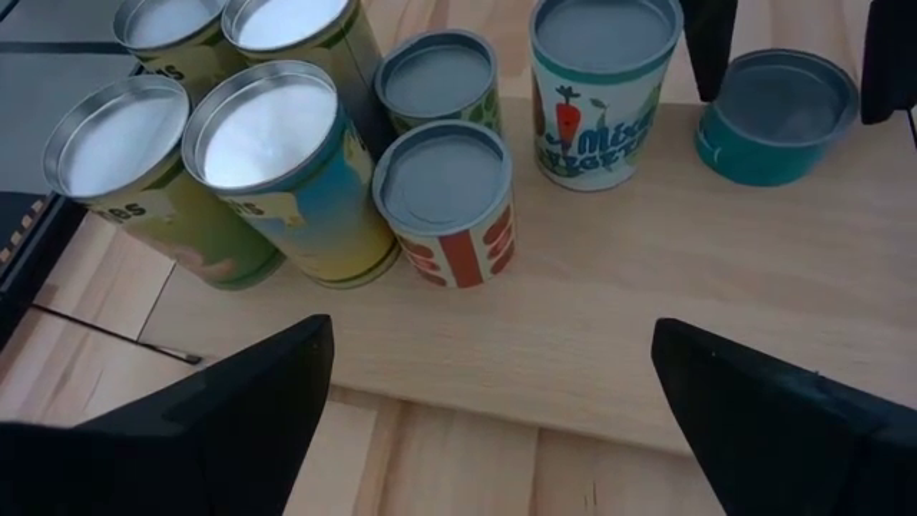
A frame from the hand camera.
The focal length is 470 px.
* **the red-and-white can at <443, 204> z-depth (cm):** 20.9
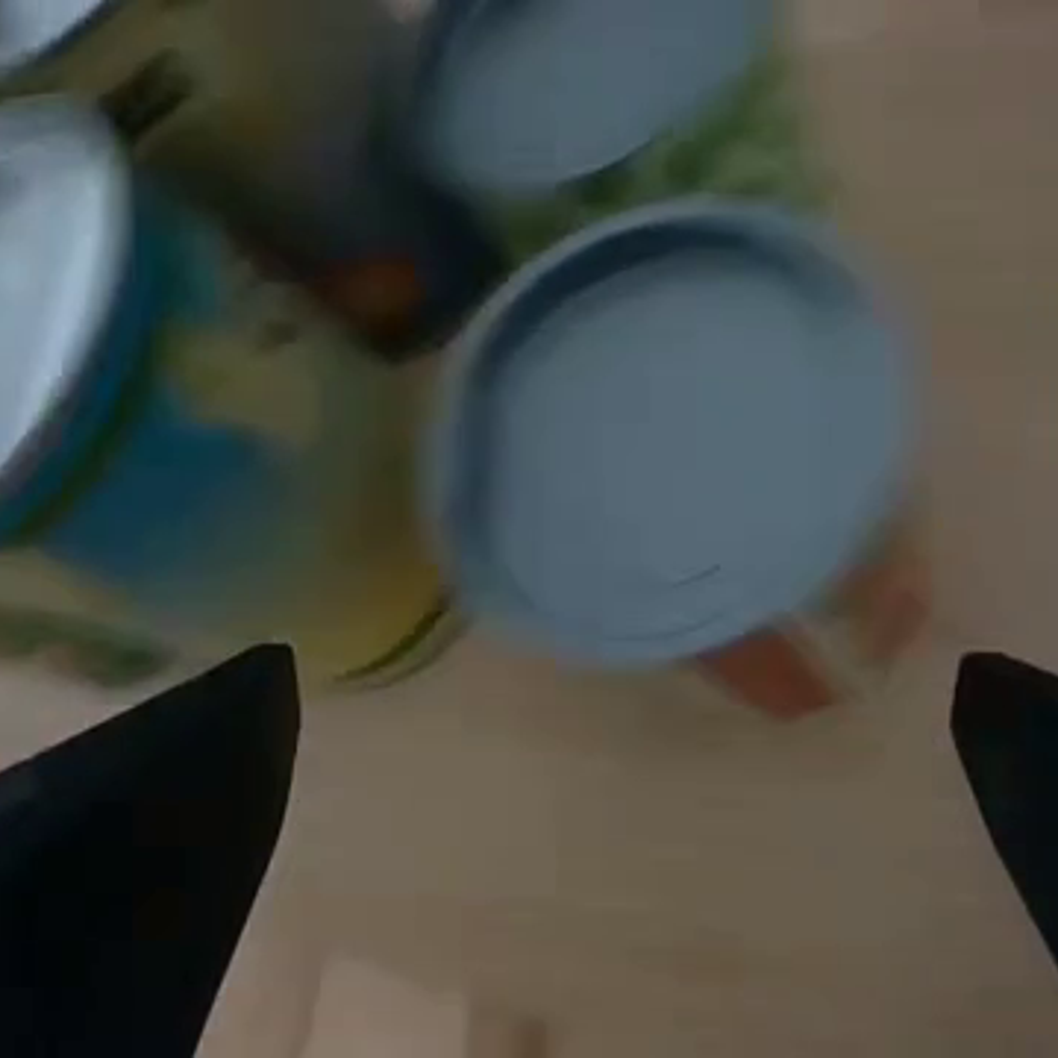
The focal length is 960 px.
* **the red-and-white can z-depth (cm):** 12.6
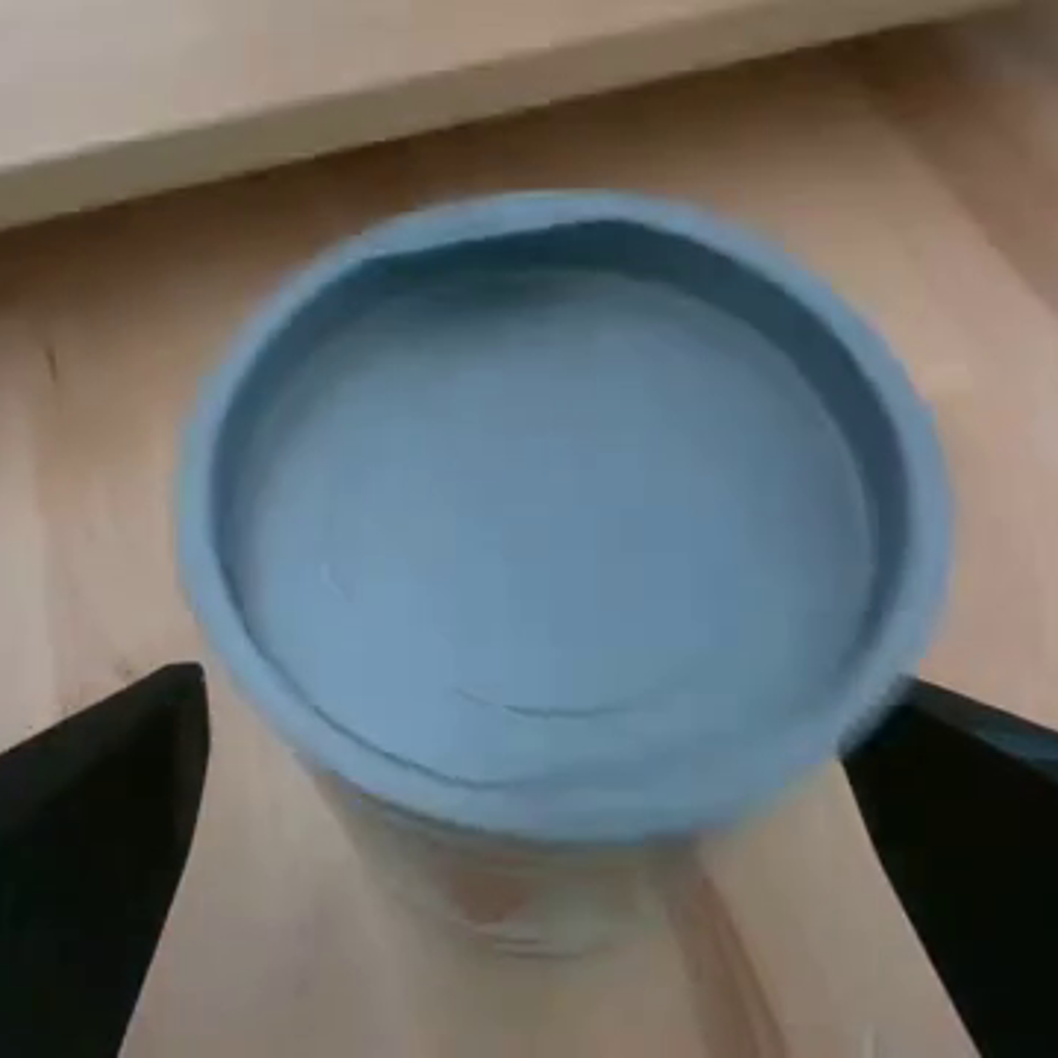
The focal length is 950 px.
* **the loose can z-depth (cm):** 8.5
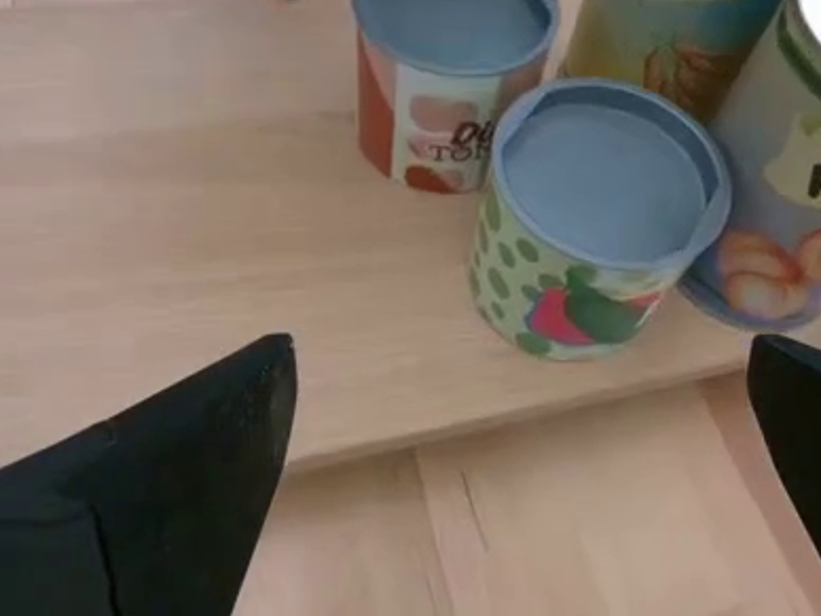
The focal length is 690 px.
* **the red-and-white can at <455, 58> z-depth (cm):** 20.7
